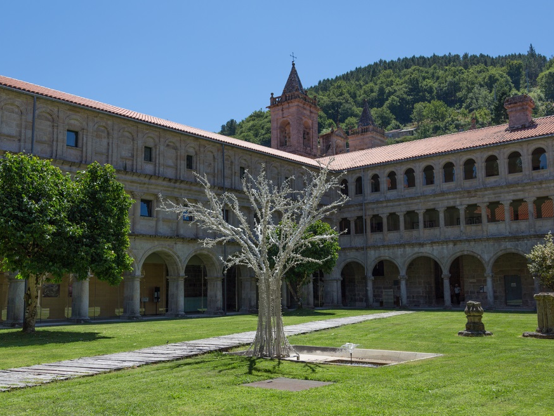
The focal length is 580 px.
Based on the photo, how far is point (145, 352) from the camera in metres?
14.4

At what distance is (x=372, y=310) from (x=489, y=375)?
1035 inches

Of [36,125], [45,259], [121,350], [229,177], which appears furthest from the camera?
[229,177]

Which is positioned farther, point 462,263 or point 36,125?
point 462,263

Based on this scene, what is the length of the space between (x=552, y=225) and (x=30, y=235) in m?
29.7

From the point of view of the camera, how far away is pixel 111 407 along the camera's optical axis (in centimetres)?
793

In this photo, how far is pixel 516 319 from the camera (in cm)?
2403

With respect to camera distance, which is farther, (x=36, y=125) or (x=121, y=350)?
(x=36, y=125)

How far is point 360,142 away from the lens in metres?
78.7

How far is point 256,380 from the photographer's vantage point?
10036 mm

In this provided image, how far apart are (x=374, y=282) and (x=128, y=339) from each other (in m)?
30.2

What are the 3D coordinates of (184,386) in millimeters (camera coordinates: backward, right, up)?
(-9407, -1512, -2910)

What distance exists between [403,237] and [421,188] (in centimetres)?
370

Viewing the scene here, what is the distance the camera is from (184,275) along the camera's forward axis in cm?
3451

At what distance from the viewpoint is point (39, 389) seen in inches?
375

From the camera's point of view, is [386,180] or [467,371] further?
[386,180]

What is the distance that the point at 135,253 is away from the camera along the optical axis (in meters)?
31.5

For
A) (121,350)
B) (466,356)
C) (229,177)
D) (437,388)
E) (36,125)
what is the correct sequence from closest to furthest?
(437,388)
(466,356)
(121,350)
(36,125)
(229,177)

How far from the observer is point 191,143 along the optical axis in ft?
117

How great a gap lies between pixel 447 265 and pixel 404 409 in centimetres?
3297

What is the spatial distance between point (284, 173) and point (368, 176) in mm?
6612

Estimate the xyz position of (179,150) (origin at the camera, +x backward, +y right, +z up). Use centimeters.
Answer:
(-3494, -589, 350)

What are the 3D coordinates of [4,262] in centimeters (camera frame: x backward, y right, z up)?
(-1987, -944, -189)
